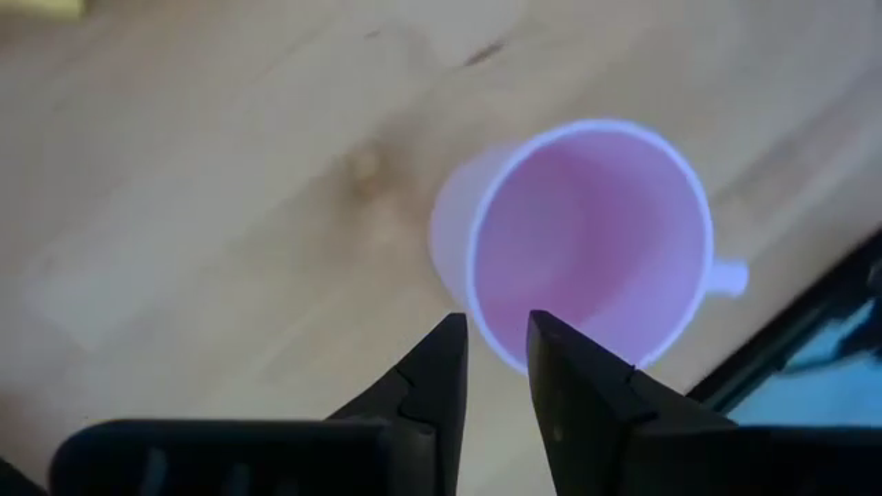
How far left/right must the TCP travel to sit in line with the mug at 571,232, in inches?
2.1 in right

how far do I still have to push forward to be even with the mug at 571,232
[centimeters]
about 11.8 cm

